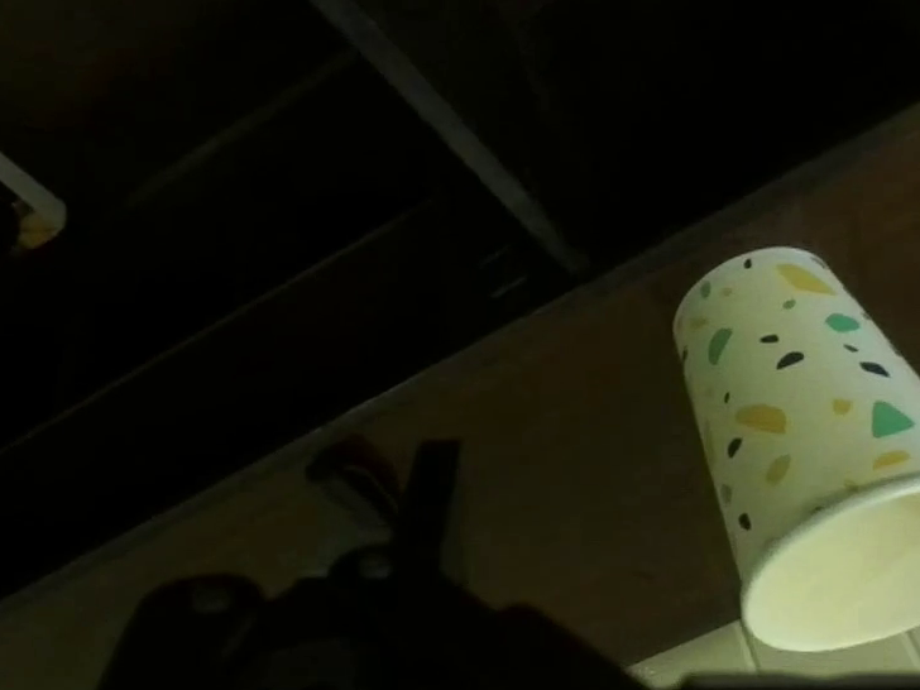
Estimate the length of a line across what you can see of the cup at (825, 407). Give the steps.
Actual span ≈ 12.8 cm
Edges: (787, 248), (882, 637)
Span in pixels = √((882 − 787)² + (637 − 248)²) = 400 px
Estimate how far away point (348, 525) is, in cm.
37.0
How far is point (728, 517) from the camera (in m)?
0.27
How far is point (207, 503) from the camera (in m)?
0.36
